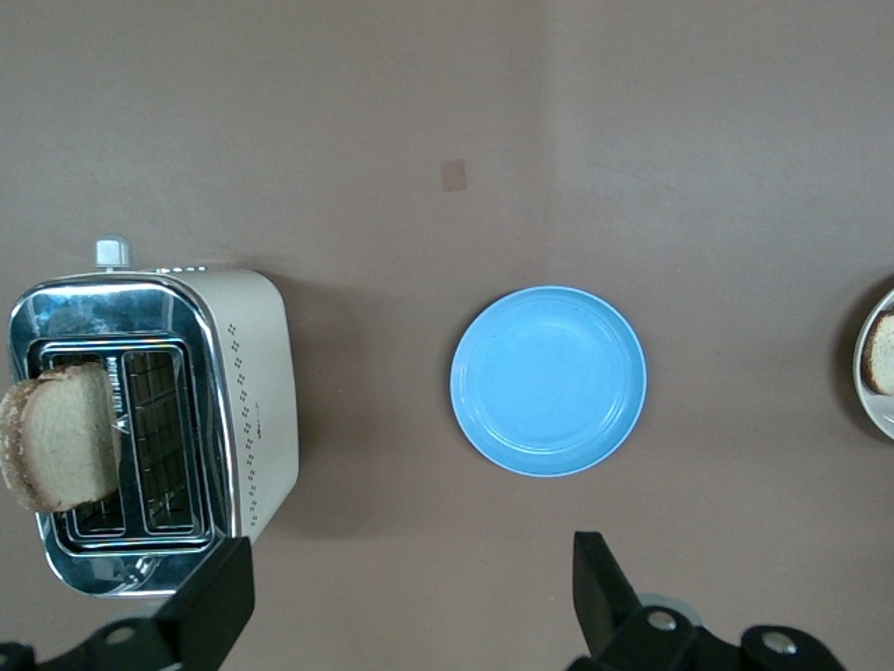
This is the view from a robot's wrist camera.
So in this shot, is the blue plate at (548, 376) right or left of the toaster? Right.
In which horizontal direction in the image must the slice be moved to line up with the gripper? Right.
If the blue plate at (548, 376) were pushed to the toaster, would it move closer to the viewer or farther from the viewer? Closer.
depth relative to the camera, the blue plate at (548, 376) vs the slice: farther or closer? Farther.
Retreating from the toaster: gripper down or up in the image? Down.
